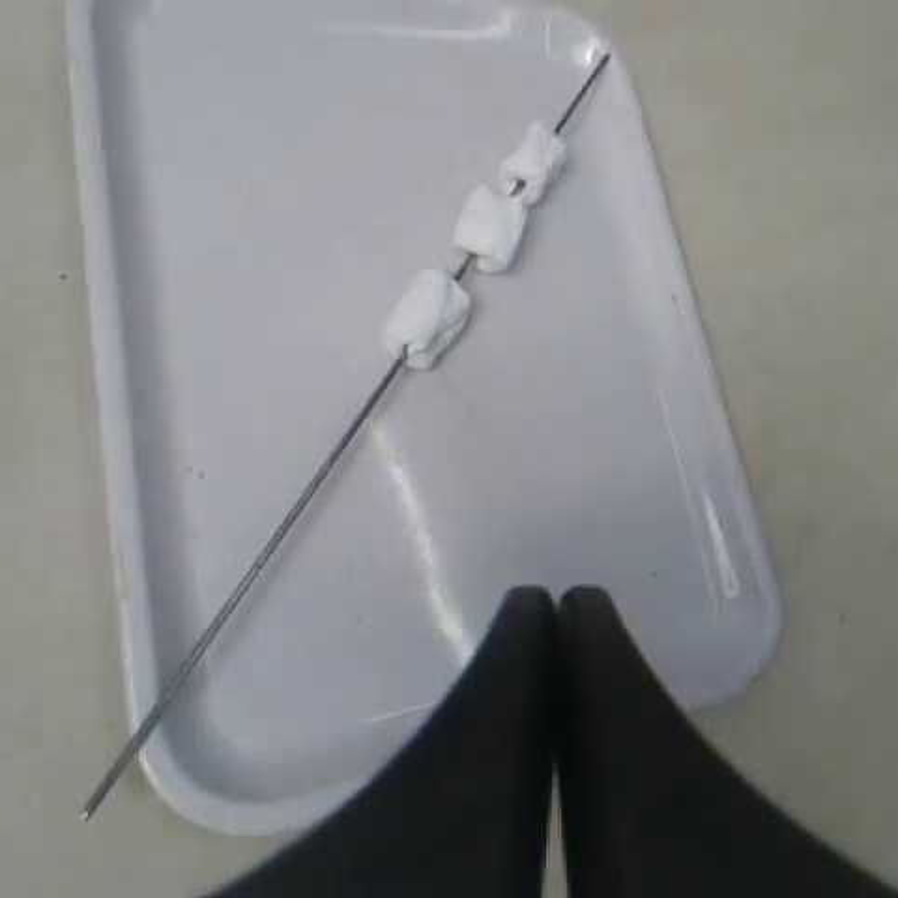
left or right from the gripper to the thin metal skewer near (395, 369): left
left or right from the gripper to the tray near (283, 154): left
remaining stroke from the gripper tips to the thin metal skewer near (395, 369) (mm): 168
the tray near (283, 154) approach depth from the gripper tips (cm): 20.1
